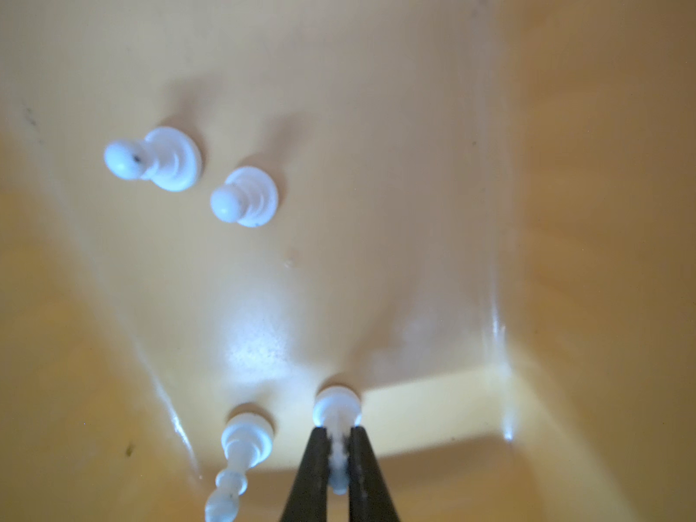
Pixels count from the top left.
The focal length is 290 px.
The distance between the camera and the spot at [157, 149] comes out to 7.5 cm.
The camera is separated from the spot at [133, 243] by 9.1 cm.
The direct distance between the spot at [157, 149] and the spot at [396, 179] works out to 6.4 cm.
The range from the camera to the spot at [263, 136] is 8.5 cm.
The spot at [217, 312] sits 9.8 cm from the camera.
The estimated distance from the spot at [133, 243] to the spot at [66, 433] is 5.5 cm.
